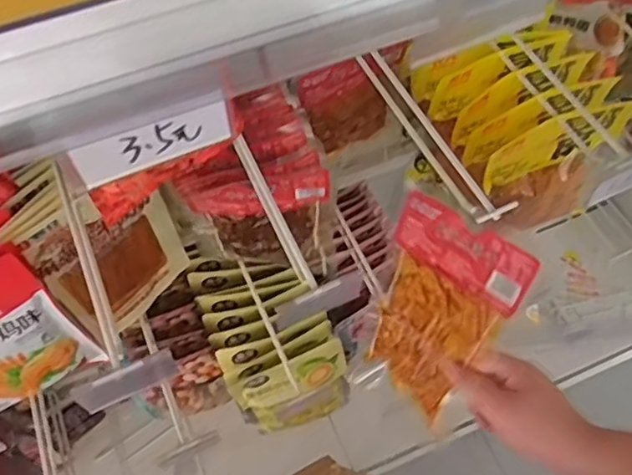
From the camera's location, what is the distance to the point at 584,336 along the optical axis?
1603 millimetres

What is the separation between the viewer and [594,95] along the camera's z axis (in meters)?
0.70

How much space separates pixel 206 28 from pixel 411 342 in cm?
44.3

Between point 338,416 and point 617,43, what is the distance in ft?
3.22

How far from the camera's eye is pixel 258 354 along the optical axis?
0.90m

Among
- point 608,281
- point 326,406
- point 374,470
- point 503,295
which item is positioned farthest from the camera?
point 608,281

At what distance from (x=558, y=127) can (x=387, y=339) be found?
0.982 ft

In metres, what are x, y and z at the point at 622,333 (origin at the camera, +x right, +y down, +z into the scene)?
(0.770, 0.241, 1.593)

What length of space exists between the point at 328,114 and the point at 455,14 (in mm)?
517

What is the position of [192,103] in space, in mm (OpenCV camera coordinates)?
(-55, -60, 282)

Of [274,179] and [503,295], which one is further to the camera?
[274,179]

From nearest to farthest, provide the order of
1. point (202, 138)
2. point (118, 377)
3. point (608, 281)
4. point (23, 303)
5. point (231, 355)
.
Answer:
point (202, 138) → point (118, 377) → point (23, 303) → point (231, 355) → point (608, 281)

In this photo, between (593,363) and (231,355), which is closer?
(231,355)

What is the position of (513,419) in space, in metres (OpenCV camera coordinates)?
(0.173, 0.159, 0.555)

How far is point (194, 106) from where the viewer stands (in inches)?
11.17

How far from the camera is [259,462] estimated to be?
4.703 ft

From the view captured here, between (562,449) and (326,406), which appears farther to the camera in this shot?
(326,406)

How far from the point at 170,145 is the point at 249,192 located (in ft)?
1.19

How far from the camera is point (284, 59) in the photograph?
0.28 metres

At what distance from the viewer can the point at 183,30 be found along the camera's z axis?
268 mm

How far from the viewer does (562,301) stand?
68.09 inches

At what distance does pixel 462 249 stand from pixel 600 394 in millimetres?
1464

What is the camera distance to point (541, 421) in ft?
1.79
